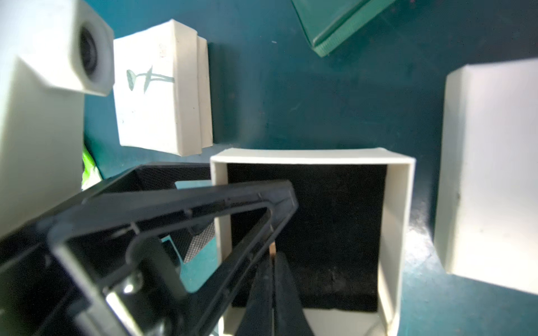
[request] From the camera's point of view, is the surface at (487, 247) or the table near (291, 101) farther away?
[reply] table near (291, 101)
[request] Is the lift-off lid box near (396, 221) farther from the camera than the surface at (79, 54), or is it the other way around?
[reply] lift-off lid box near (396, 221)
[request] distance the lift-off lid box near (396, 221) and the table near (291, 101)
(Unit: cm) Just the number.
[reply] 9
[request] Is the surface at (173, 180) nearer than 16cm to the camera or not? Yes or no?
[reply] yes
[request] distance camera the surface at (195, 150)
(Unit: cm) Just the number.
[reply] 15
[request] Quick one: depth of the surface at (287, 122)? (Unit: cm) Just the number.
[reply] 14
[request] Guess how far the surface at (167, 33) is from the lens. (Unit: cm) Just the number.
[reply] 13
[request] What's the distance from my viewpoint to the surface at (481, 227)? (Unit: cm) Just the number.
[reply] 8
